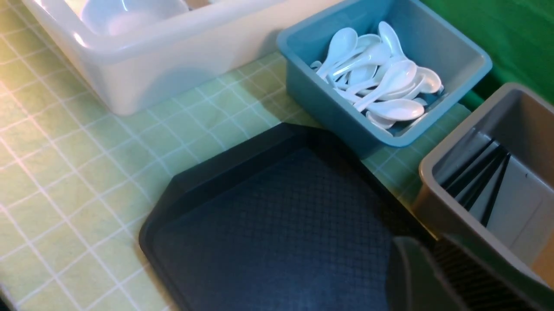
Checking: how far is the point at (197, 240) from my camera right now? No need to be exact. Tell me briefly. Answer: Around 17 inches.
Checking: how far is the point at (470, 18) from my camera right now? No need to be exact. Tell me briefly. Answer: Around 25 inches.
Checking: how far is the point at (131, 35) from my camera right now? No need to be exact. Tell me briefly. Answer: Around 16 inches.
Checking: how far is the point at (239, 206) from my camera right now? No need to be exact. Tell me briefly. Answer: Around 19 inches.
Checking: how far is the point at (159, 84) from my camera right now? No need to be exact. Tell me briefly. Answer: Around 20 inches.
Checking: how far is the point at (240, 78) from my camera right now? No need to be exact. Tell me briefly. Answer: Around 24 inches.
